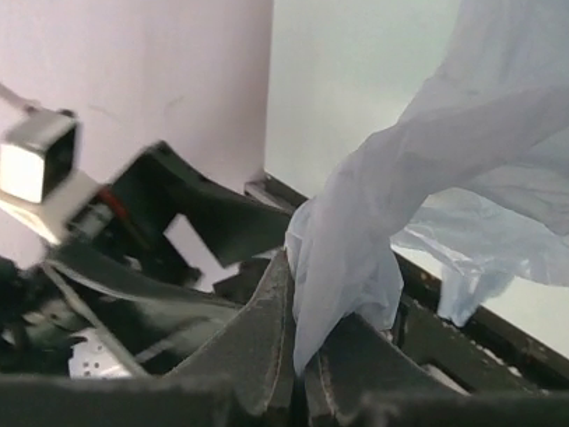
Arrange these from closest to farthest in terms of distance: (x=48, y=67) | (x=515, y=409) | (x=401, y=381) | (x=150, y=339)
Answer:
(x=515, y=409) < (x=401, y=381) < (x=150, y=339) < (x=48, y=67)

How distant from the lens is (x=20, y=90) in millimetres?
743

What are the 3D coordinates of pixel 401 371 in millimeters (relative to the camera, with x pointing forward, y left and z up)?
(78, -15, -20)

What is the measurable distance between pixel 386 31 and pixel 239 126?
35.3cm

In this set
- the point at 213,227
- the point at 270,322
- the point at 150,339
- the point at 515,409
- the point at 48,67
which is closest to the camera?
the point at 515,409

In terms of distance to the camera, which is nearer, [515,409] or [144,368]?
[515,409]

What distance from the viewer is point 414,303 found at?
57.2 cm

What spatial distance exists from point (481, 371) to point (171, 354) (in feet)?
0.932

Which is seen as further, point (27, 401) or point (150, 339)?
point (150, 339)

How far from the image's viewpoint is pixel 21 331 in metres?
0.387

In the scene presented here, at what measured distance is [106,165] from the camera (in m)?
0.818

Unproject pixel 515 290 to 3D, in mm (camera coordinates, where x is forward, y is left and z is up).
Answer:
(459, -178, -59)

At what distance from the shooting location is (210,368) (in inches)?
3.13

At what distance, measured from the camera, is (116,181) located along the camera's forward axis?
0.382 m

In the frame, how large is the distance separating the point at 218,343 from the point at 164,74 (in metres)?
0.769

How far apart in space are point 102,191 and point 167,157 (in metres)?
0.054

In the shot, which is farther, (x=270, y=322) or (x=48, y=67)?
(x=48, y=67)

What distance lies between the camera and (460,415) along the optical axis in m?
0.032

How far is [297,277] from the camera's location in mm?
118

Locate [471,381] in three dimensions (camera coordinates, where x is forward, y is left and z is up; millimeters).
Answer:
(509, -159, -142)

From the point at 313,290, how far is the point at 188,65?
2.510ft

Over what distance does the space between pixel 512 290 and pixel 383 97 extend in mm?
232

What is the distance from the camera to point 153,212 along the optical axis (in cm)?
39.9
